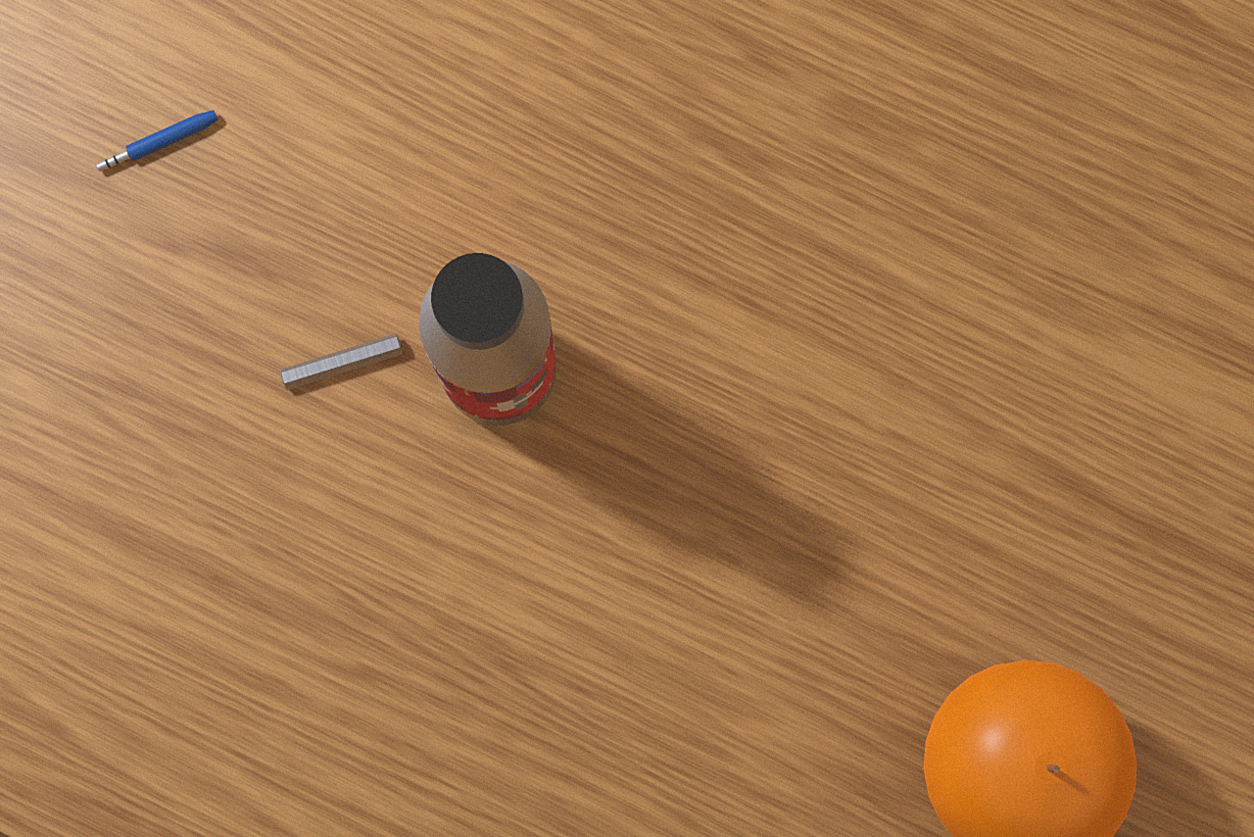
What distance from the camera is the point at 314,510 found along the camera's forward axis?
2.636 ft

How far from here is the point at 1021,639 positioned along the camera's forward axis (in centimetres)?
79.9

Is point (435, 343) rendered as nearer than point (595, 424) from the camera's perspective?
Yes

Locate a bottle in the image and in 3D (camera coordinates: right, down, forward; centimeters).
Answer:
(489, 338), at (-4.5, -2.6, 67.2)

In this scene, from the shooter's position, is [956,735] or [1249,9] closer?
[956,735]

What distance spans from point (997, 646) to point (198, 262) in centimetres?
34.8

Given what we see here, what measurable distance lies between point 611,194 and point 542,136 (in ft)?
0.120

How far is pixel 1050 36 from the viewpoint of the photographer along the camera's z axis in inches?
32.82

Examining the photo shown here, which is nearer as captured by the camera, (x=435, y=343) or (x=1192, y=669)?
(x=435, y=343)

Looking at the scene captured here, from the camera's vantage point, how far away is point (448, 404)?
81.0 cm

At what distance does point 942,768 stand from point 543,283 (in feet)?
0.800

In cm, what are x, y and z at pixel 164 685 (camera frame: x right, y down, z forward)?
(-17.8, 10.3, 79.3)

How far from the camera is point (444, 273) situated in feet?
2.214

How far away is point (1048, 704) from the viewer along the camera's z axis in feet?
2.398

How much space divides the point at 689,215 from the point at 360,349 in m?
0.141

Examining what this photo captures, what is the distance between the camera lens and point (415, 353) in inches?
31.99

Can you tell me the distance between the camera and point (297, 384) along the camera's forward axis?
0.805m

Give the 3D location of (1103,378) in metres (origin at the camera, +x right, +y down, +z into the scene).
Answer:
(0.188, -0.016, 0.814)
